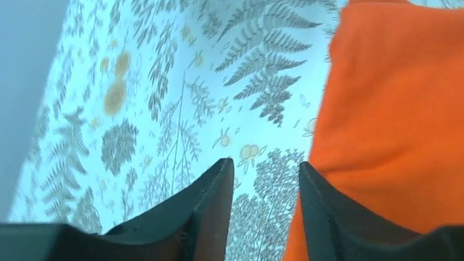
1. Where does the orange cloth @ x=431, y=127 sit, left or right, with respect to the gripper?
right
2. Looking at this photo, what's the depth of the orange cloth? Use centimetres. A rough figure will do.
17 centimetres
